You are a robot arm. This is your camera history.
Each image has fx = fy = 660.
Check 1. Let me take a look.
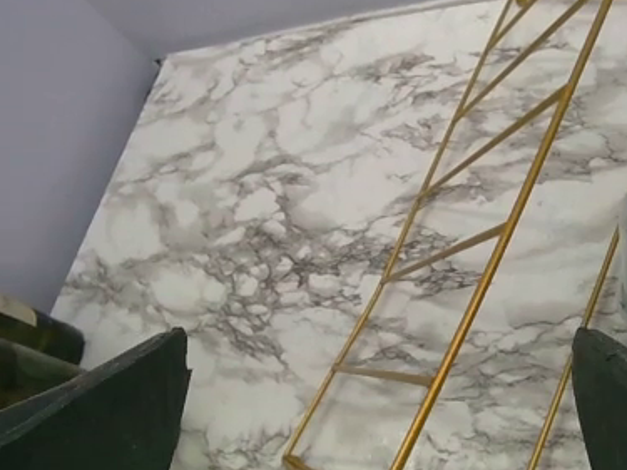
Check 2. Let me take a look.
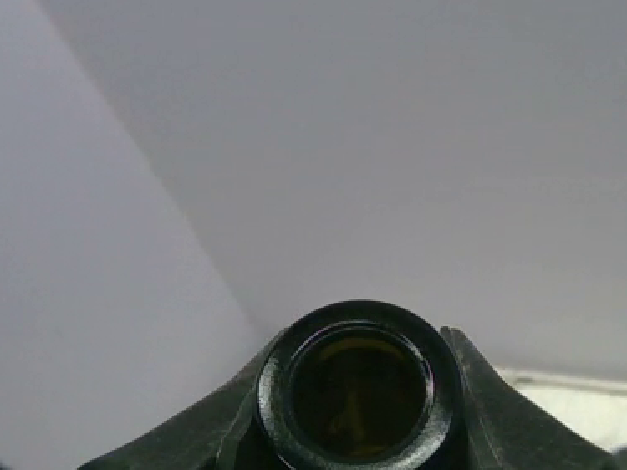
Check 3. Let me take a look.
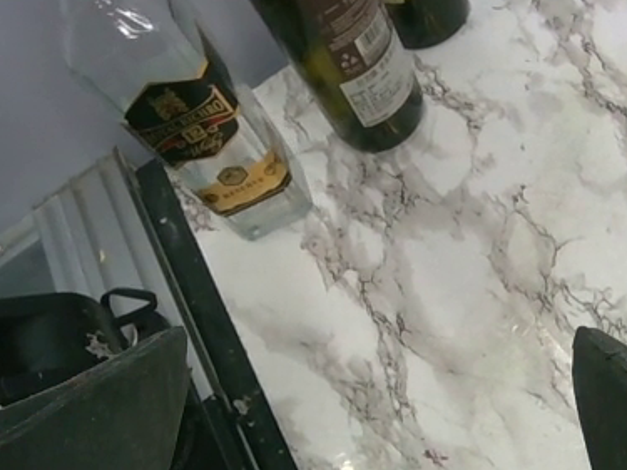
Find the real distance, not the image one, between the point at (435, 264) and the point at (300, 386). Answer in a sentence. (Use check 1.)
The distance is about 16 centimetres.
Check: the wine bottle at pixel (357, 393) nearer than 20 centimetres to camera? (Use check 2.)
yes
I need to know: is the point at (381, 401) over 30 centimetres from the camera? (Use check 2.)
no
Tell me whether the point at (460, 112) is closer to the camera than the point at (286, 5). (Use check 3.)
no
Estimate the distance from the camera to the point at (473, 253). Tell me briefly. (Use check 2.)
61 centimetres.
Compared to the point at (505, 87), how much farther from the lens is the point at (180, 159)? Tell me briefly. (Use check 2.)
Something like 25 centimetres.
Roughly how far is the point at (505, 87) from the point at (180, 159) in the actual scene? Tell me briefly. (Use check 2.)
Looks like 38 centimetres.
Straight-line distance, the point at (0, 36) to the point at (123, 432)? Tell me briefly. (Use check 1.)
Roughly 84 centimetres in a straight line.
